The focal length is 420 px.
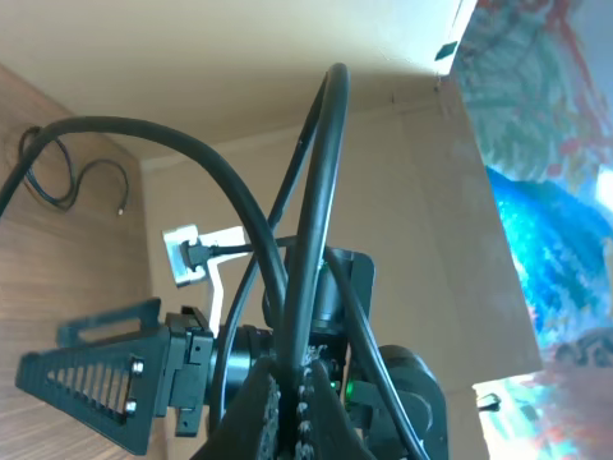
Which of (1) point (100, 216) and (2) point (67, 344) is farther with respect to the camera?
(1) point (100, 216)

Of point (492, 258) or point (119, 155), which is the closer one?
point (492, 258)

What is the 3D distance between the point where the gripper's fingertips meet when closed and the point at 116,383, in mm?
167

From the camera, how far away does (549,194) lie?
7.247ft

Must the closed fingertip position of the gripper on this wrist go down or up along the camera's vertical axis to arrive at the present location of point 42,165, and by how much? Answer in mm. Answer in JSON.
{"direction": "up", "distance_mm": 142}

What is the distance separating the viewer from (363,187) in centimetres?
91.2

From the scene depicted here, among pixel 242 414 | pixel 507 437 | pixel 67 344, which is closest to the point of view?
pixel 242 414

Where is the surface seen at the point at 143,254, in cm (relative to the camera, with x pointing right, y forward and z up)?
(-37.8, 94.4, -5.8)

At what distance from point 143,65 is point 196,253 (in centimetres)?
55.2

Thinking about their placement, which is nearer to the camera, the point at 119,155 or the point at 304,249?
the point at 304,249

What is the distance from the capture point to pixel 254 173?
38.58 inches

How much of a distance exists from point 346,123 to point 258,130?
0.213 m

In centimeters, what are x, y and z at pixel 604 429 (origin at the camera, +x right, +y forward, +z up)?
(140.3, 198.1, -94.1)

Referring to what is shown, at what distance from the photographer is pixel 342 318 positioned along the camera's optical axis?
297mm

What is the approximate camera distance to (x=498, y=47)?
2385 mm

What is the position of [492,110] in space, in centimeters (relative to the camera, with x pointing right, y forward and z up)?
(103.1, 233.2, 66.4)

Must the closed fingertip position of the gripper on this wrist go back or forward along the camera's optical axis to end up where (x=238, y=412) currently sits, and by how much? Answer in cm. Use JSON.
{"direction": "back", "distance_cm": 2.9}

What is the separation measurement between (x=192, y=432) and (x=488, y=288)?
739 mm

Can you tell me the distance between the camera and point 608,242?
2126 millimetres

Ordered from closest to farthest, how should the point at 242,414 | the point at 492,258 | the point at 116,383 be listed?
the point at 242,414
the point at 116,383
the point at 492,258

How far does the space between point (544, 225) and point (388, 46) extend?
5.898 feet

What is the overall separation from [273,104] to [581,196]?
197.1 centimetres

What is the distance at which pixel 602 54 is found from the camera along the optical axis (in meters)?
2.242

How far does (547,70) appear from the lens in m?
2.300

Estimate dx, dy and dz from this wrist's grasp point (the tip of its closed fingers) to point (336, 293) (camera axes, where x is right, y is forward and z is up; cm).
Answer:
(2.6, 19.9, -1.1)

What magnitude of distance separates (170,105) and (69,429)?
0.598m

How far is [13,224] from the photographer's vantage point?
0.582 metres
